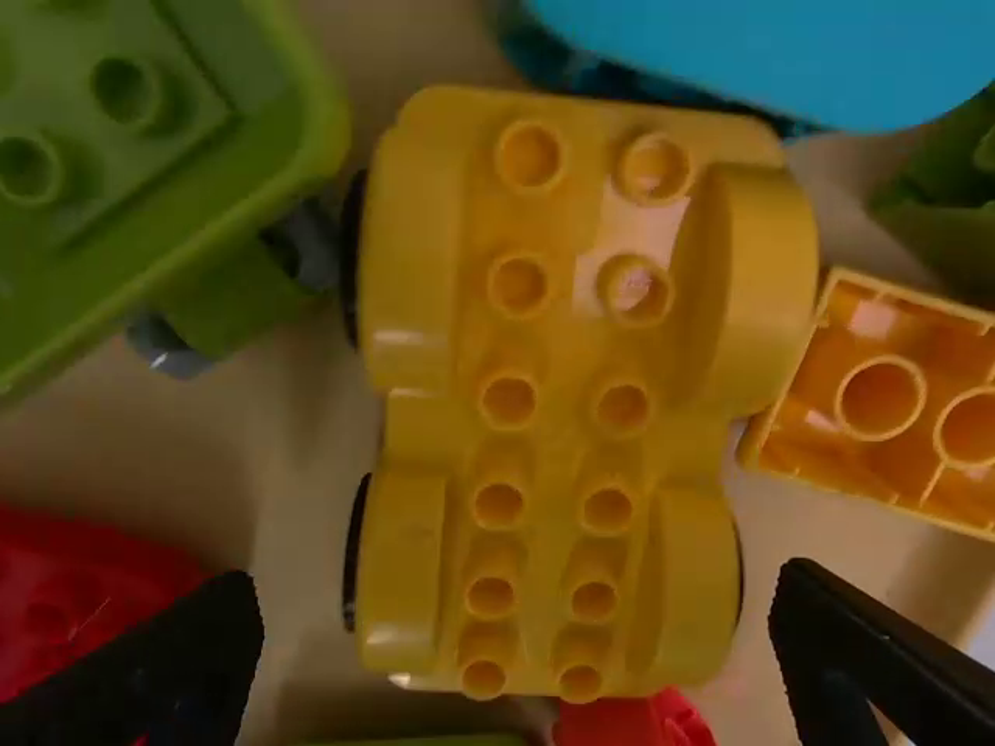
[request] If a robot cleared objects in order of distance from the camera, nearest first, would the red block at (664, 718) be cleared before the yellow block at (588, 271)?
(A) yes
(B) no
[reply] (B)
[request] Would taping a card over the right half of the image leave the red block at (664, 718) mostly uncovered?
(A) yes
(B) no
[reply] (B)
